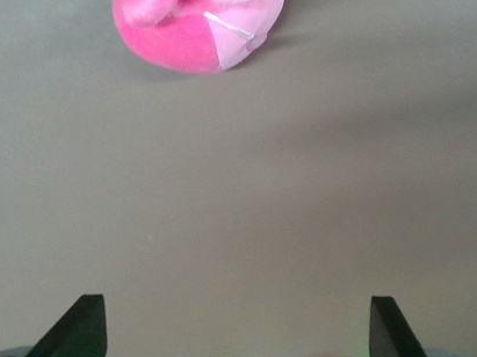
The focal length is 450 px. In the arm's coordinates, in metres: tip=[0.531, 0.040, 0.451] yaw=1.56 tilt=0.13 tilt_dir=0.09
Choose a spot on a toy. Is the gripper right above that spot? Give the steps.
Toy: at (201, 0)
Spot straight below the gripper: (255, 127)
Offset right in the image ≈ -0.043 m
Offset up in the image ≈ 0.147 m
Image right, in the arm's axes = (cos(yaw), sin(yaw)) = (cos(1.56), sin(1.56)) = (0.011, 1.000)
Image up, in the arm's axes = (-sin(yaw), cos(yaw)) = (-1.000, 0.011)
Move = offset right × image right + offset up × image up = -0.043 × (0.011, 1.000) + 0.147 × (-1.000, 0.011) = (-0.147, -0.041) m
New position = tip + move = (0.531, 0.040) + (-0.147, -0.041) = (0.384, -0.001) m
Length of the move = √((-0.147)² + (-0.041)²) = 0.153 m
Lined up (within 0.02 m)? 0.153 ≥ 0.02, so no
